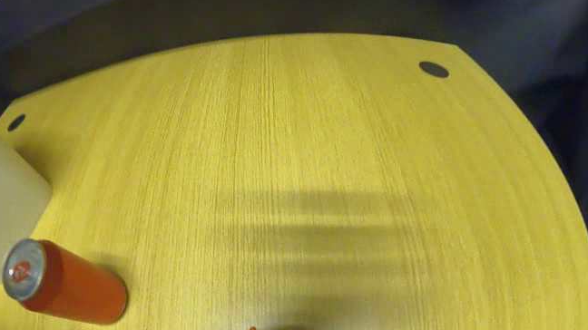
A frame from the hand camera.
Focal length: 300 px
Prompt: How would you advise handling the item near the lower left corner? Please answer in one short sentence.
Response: Please grip it gently around its sides so that it isn't dented.

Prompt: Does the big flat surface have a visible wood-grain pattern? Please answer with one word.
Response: Yes

Prompt: Guess how far the table at pixel (310, 179) is from the lens. (in cm)
Response: Around 29.8 centimetres

Prompt: Compute the depth of point (94, 316) in camera coordinates. (in cm)
Response: Around 16.4 centimetres

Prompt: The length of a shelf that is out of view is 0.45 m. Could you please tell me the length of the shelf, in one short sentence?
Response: The shelf is 0.45 m long.

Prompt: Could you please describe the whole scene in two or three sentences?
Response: The view looks down on a yellowish wood-grain surface with a curved far edge and dark round spots near its far corners. A red-orange can with a silvery top is near the lower left, next to a pale object that is partly cut off by the left edge. The area beyond the surface is dark.

Prompt: Of point (409, 52) and point (289, 266), is the latter farther from the camera? Answer yes or no.
Response: No

